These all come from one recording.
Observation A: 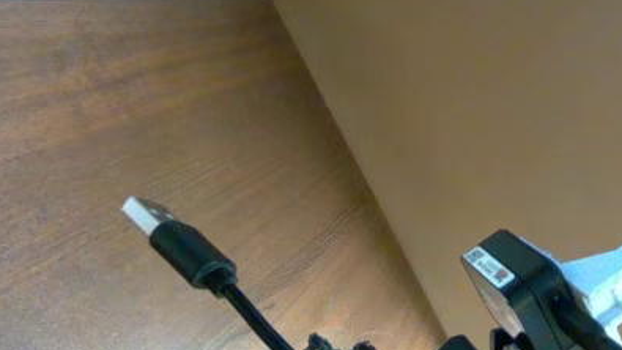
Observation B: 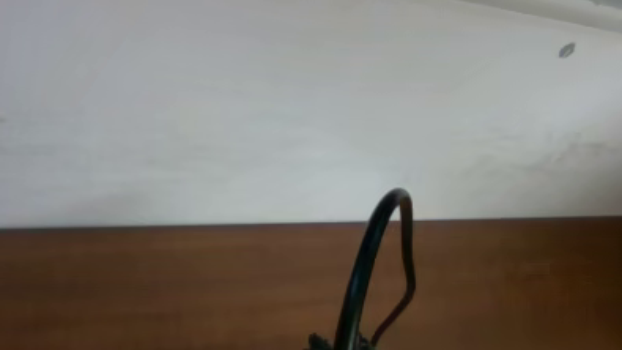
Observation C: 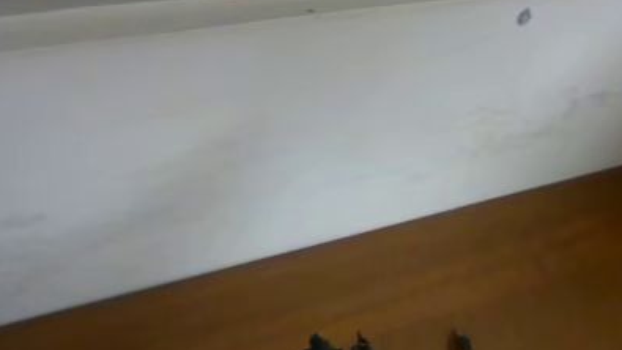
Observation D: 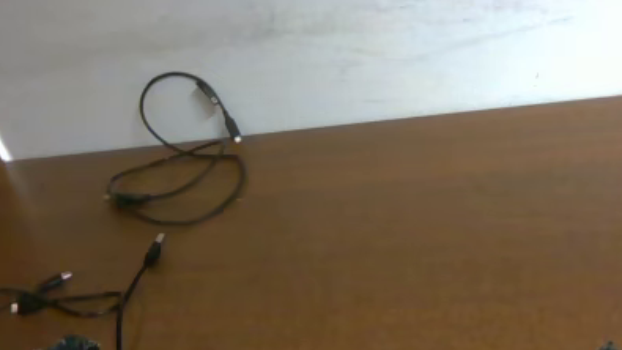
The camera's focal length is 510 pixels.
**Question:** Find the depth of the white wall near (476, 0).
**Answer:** approximately 21.4 inches

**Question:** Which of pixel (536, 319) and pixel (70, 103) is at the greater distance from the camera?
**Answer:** pixel (70, 103)

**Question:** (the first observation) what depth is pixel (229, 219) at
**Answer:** approximately 25.1 inches

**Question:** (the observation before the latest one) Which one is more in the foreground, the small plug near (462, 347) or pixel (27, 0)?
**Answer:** pixel (27, 0)

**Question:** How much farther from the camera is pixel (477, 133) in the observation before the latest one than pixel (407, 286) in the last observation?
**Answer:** 11.6 inches

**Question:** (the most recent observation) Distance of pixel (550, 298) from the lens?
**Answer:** approximately 12.5 inches

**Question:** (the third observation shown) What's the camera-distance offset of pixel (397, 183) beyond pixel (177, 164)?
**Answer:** approximately 5.8 inches

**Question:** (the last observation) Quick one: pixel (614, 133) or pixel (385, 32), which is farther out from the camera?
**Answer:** pixel (385, 32)

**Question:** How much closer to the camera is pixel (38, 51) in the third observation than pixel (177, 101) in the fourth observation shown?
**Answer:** 10.1 inches

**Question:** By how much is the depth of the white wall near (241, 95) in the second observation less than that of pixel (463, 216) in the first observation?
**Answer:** 15.7 inches

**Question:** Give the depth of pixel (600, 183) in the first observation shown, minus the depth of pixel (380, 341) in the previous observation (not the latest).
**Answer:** 5.1 inches

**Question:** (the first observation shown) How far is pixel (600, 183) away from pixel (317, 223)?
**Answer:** approximately 17.4 inches

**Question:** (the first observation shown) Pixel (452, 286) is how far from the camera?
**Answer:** approximately 36.6 inches

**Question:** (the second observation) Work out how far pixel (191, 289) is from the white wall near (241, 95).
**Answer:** approximately 9.5 inches

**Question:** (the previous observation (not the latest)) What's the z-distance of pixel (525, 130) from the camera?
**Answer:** approximately 26.8 inches

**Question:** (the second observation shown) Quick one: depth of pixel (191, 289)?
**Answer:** approximately 23.2 inches

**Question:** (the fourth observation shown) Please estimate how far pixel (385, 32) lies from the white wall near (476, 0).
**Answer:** approximately 4.1 inches

